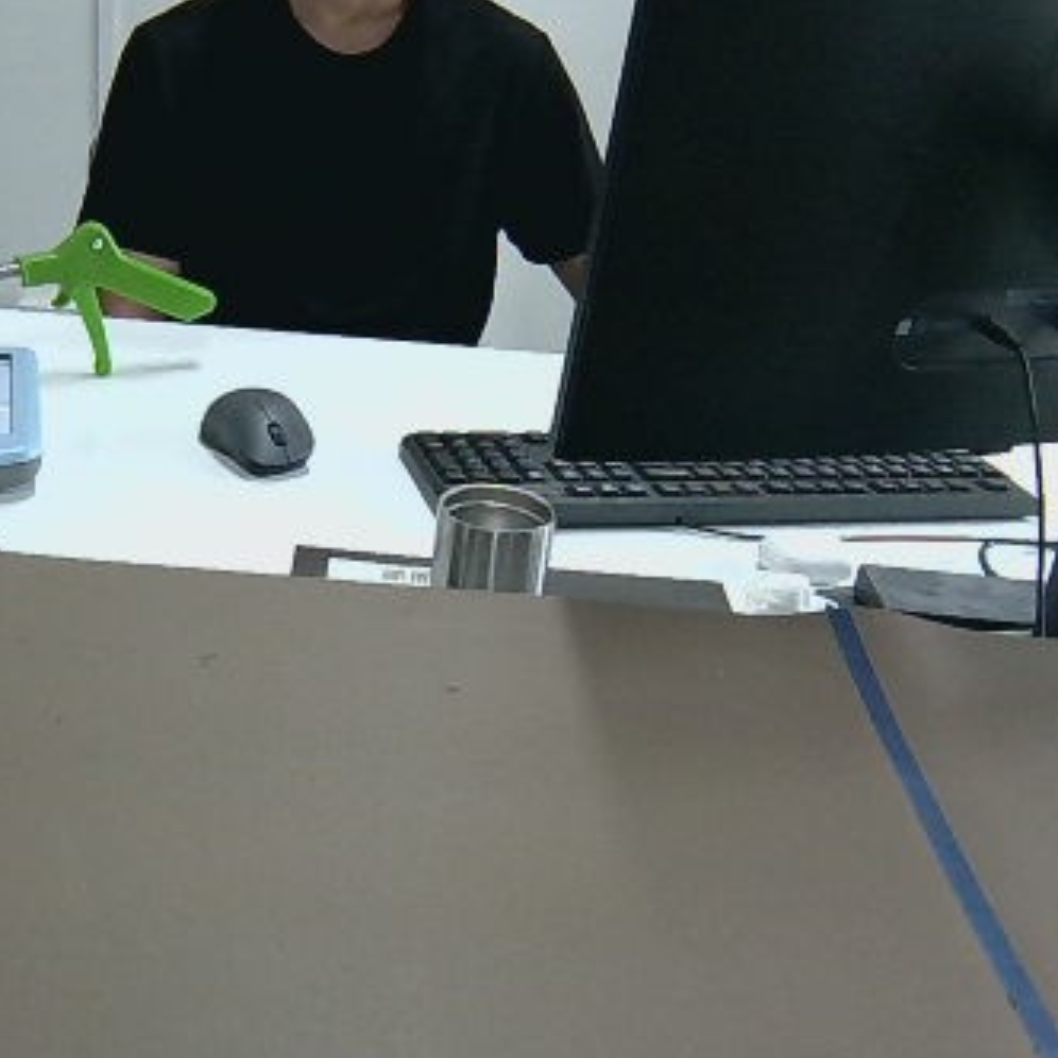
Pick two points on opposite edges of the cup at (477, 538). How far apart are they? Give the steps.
True size ≈ 5.4 cm
Edges: (434, 538), (549, 538)
Size in pixels = 549 - 434 = 115 px
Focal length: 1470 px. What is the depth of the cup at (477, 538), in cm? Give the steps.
Distance from the camera = focal length · true size / size in pixels = 1470 · 5.4 / 115 = 69.0 cm
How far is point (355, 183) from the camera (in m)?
1.41
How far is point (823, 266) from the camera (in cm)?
70.2
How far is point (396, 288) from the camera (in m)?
1.45
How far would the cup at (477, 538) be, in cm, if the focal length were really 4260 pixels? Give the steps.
Distance from the camera = focal length · true size / size in pixels = 4260 · 5.4 / 115 = 200.0 cm
